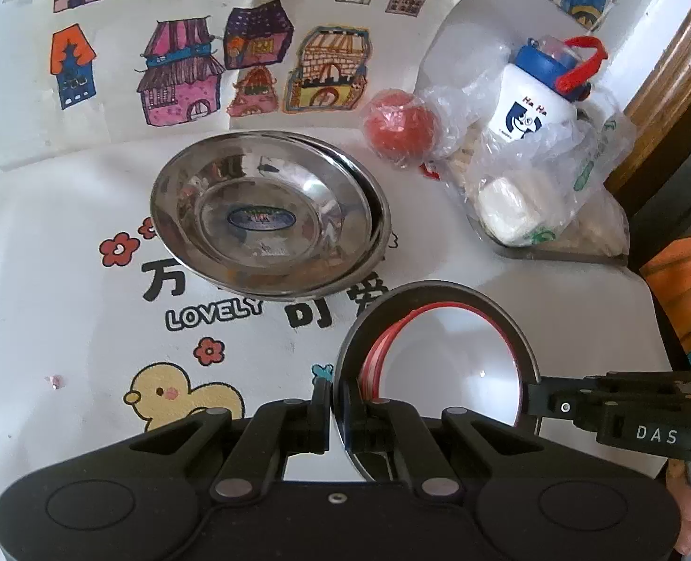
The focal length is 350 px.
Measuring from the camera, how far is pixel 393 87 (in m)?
0.336

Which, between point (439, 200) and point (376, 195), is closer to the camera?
point (376, 195)

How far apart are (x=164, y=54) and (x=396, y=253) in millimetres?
262

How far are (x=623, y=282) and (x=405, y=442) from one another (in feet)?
1.571

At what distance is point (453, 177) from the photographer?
33.3cm

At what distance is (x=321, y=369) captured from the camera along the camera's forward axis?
0.215 meters

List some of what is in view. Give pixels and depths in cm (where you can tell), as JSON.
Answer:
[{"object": "bagged tomato", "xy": [400, 123], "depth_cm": 30.2}, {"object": "steel plates", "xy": [268, 222], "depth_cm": 25.4}, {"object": "red-rimmed white bowl", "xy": [456, 359], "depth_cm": 17.5}, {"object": "tablecloth", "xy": [52, 307], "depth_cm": 17.8}, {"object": "water bottle", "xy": [532, 105]}]

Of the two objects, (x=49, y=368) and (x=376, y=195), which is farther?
(x=376, y=195)

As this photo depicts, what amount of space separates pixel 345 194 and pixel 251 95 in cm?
14.0

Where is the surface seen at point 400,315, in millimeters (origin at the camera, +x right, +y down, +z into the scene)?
(26, 16, 165)

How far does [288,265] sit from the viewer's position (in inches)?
9.21

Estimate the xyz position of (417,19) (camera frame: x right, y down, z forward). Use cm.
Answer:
(7.2, -26.0, 27.1)

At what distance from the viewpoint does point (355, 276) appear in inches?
8.66

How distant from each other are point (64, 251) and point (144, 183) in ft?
0.292

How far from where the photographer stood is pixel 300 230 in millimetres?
258

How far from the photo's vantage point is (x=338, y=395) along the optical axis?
140 mm

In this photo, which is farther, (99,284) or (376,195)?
(376,195)

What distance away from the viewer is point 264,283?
0.206 metres
